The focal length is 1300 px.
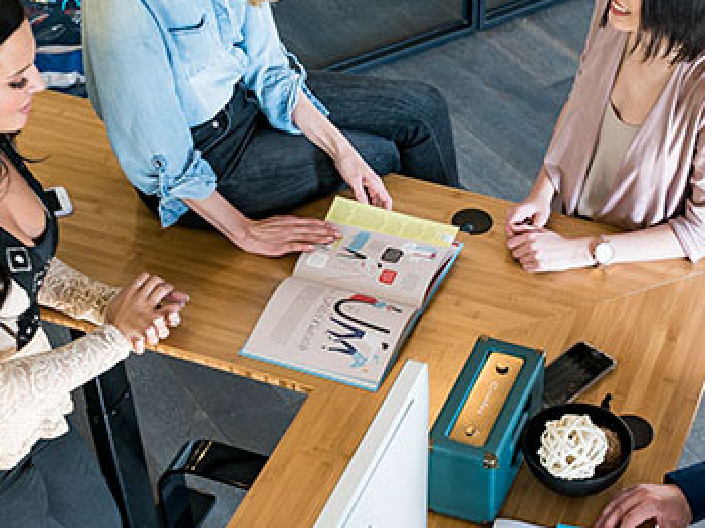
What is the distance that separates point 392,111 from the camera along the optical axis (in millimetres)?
2998

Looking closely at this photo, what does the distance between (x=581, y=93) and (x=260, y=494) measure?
1182mm

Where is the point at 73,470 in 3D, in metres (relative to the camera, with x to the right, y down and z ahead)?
(-0.54, 0.40, 2.55)

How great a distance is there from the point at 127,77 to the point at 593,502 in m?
1.16

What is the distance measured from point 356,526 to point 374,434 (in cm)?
12

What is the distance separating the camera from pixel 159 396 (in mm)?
3624

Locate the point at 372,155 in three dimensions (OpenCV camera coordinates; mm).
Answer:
(45, -241, 2874)

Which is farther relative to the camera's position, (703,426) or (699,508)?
(703,426)

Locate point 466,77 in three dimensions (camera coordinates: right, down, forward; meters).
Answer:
(0.42, -0.69, 4.74)

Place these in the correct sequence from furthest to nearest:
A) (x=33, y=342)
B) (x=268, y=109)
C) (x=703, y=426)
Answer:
(x=703, y=426) → (x=268, y=109) → (x=33, y=342)

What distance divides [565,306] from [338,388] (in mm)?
474

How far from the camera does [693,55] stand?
97.9 inches

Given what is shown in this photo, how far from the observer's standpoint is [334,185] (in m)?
2.79

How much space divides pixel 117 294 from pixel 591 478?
0.97 m

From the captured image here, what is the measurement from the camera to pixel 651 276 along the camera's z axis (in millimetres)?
2481

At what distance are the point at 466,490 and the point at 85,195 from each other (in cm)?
117

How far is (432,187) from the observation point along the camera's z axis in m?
2.78

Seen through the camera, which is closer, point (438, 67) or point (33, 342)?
point (33, 342)

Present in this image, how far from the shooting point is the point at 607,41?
268 centimetres

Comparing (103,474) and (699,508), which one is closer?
(699,508)

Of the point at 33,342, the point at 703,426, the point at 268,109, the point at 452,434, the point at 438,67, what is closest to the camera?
the point at 452,434

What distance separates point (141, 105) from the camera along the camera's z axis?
97.7 inches

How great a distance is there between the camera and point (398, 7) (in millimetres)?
4934
